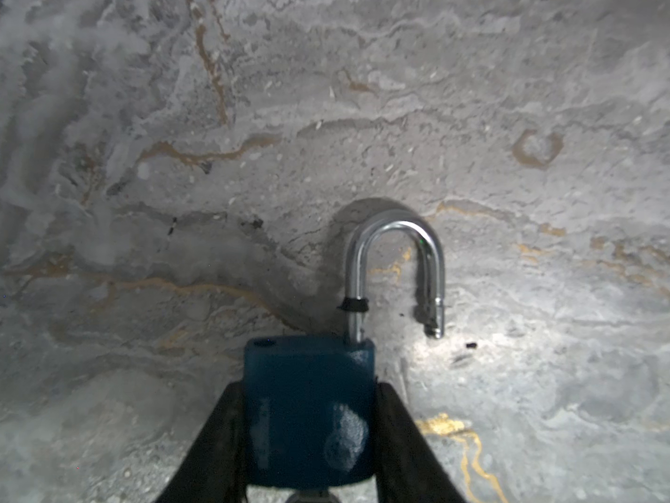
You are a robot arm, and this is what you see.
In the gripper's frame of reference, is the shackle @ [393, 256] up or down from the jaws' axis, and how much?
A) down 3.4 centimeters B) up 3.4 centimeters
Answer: B
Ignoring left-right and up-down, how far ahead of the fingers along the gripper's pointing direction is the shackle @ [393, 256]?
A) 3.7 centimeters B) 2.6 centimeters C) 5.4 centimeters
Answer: B
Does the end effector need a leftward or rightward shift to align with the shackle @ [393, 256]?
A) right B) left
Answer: A
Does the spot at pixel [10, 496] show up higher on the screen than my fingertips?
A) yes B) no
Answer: B
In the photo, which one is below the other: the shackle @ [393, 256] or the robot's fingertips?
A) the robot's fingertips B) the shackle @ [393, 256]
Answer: A
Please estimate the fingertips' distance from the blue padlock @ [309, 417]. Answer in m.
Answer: 0.011 meters
